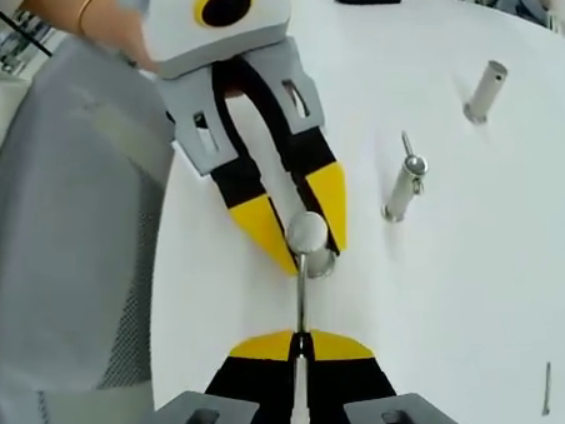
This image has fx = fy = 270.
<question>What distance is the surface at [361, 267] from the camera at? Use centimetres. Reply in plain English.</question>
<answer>The camera is separated from the surface at [361, 267] by 16.8 cm.</answer>
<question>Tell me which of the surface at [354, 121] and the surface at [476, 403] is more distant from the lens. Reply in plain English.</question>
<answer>Between the surface at [354, 121] and the surface at [476, 403], the greater distance from the camera belongs to the surface at [354, 121].</answer>
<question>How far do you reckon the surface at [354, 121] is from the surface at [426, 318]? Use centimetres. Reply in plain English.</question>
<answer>Going straight from the surface at [354, 121] to the surface at [426, 318] covers 16.6 cm.</answer>
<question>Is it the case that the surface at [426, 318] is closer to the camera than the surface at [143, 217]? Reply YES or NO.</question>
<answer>YES</answer>
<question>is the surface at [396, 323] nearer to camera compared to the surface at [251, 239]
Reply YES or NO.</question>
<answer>YES</answer>
